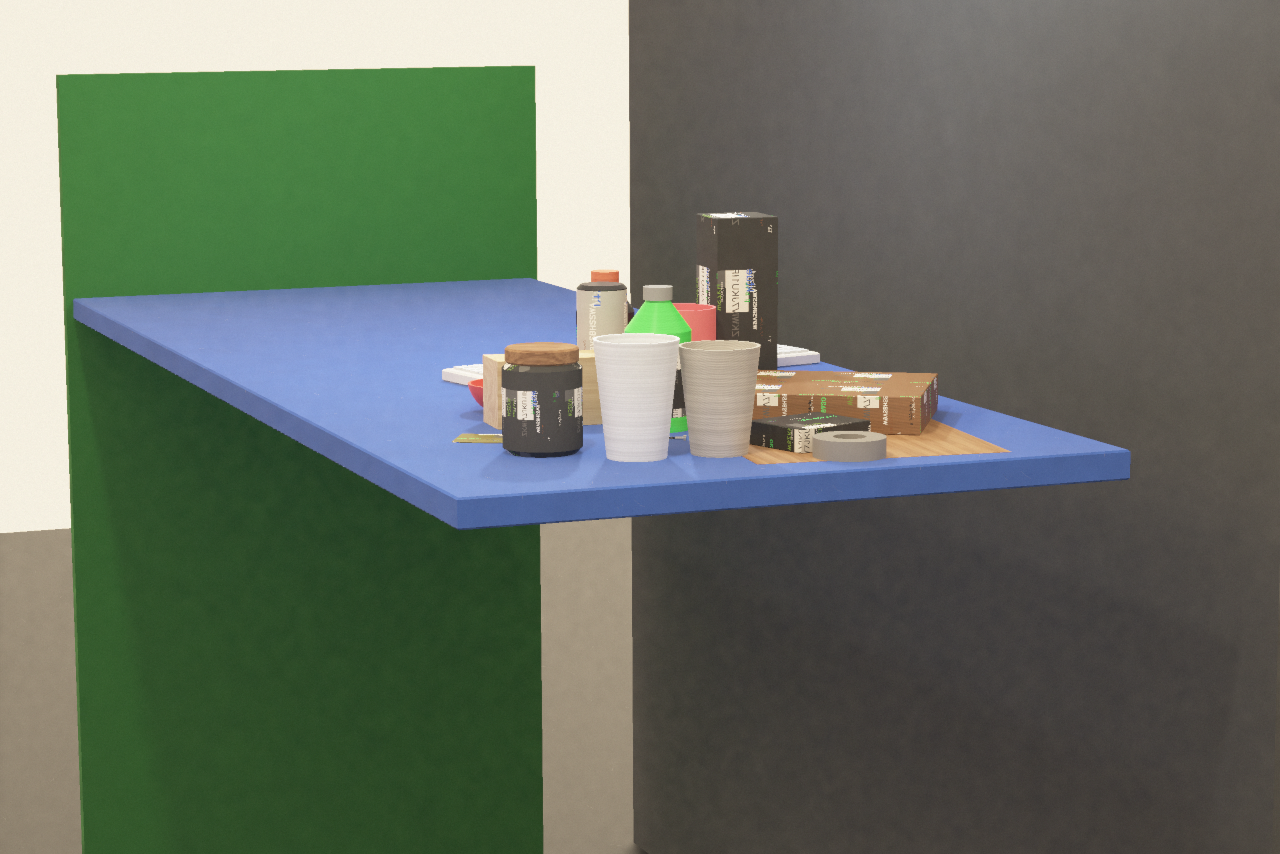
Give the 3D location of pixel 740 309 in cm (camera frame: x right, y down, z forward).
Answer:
(10.7, -12.5, 329.8)

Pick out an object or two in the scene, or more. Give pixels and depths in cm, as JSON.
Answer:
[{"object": "cup", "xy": [636, 393], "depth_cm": 291.7}]

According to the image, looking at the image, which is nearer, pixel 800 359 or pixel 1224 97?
pixel 1224 97

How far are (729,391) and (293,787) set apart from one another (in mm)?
1836

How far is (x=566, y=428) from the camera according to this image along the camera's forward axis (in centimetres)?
296.0

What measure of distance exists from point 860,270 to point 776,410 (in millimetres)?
847

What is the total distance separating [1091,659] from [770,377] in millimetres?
518

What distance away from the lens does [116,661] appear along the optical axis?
4.455 metres

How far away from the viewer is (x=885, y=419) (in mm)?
3087

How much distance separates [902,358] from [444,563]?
1.044 meters

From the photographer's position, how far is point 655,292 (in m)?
3.105

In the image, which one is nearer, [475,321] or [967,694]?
[967,694]

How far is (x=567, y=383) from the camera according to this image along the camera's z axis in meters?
2.955

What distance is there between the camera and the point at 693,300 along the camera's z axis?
14.603 feet

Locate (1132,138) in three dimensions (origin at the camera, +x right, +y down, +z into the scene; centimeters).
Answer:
(52.1, -30.5, 327.6)

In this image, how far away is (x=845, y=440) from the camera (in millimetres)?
2933

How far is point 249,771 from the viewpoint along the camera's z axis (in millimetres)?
4551

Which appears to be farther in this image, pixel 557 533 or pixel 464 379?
pixel 557 533
